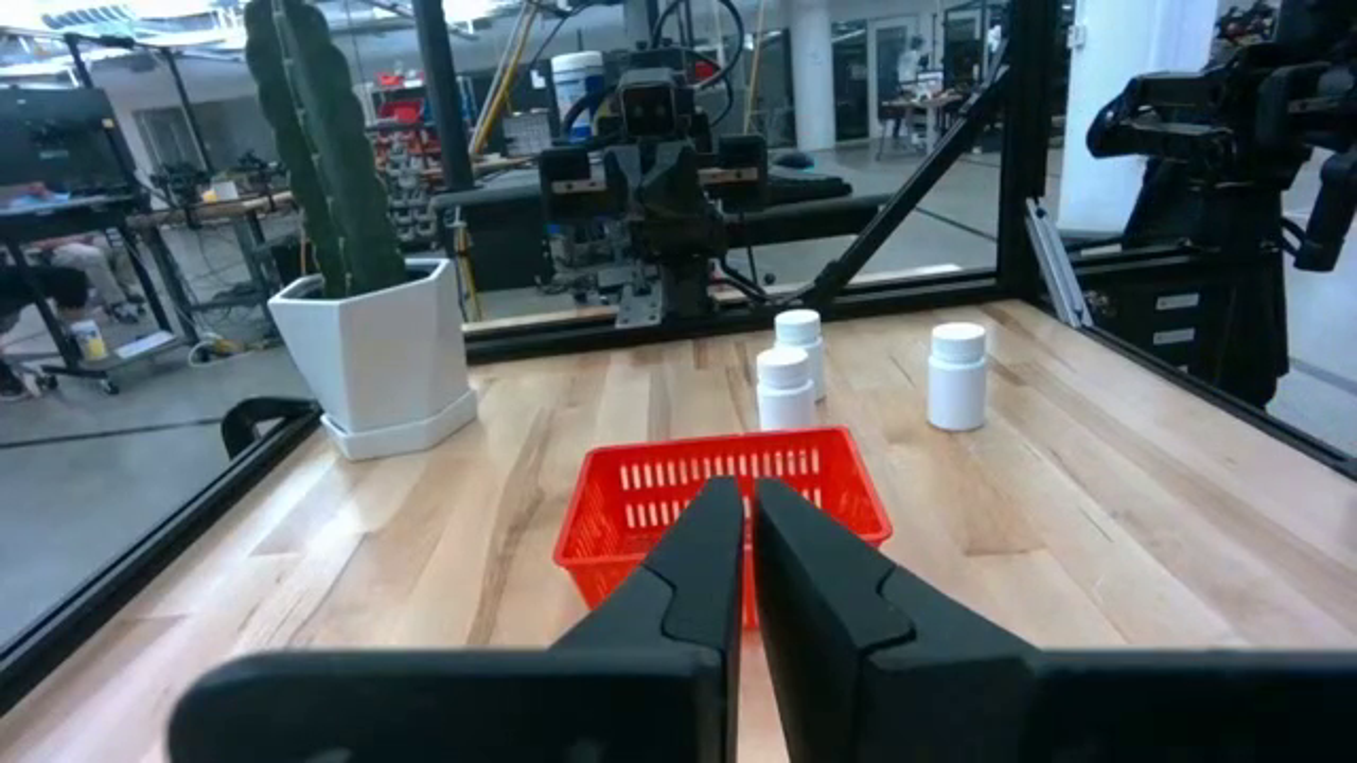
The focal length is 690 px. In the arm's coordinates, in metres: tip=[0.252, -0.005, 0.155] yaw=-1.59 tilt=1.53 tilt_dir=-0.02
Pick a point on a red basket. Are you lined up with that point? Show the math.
Red basket: at (643, 477)
Spot straight below the gripper: below the image
Error right in the image ≈ -0.050 m
Error up in the image ≈ 0.260 m
Image right, in the arm's axes = (cos(yaw), sin(yaw)) = (cos(-1.59), sin(-1.59)) = (-0.019, -1.000)
Image up, in the arm's axes = (-sin(yaw), cos(yaw)) = (1.000, -0.019)
Move = error right * image right + error up * image up = -0.050 * (-0.019, -1.000) + 0.260 * (1.000, -0.019) = (0.261, 0.045) m
New position = tip + move = (0.252, -0.005) + (0.261, 0.045) = (0.513, 0.040) m
Length of the move = sqrt(0.261^2 + 0.045^2) = 0.265 m
Lined up (within 0.02 m)? 0.265 >= 0.02, so no
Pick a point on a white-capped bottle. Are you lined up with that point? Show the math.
White-capped bottle: at (798, 321)
Spot straight below the gripper: below the image
Error right in the image ≈ 0.066 m
Error up in the image ≈ 0.417 m
Image right, in the arm's axes = (cos(yaw), sin(yaw)) = (cos(-1.59), sin(-1.59)) = (-0.019, -1.000)
Image up, in the arm's axes = (-sin(yaw), cos(yaw)) = (1.000, -0.019)
Move = error right * image right + error up * image up = 0.066 * (-0.019, -1.000) + 0.417 * (1.000, -0.019) = (0.416, -0.074) m
New position = tip + move = (0.252, -0.005) + (0.416, -0.074) = (0.668, -0.079) m
Length of the move = sqrt(0.416^2 + (-0.074)^2) = 0.423 m
Lined up (within 0.02 m)? 0.423 >= 0.02, so no
